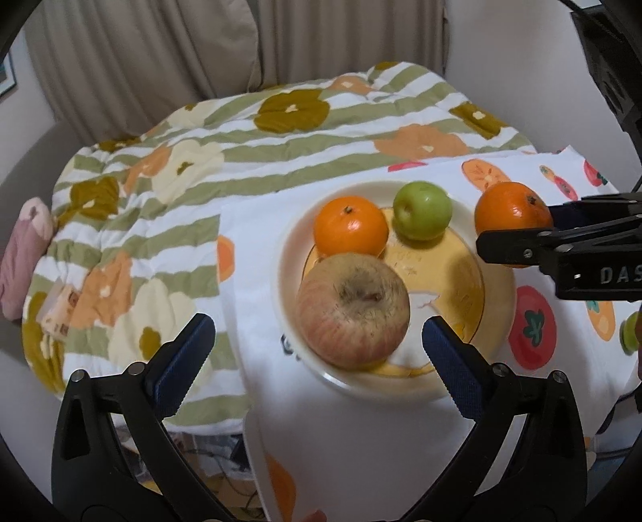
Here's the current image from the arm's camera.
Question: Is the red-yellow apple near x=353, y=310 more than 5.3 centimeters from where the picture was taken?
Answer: Yes

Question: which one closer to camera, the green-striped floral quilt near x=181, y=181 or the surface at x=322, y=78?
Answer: The green-striped floral quilt near x=181, y=181

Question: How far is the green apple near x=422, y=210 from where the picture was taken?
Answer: 18.8 centimeters

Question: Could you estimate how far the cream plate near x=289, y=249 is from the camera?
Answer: 20.0 centimeters

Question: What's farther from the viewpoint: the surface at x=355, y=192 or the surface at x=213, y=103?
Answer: The surface at x=213, y=103

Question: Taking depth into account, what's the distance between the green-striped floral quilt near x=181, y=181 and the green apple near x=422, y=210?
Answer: 67.0 centimeters

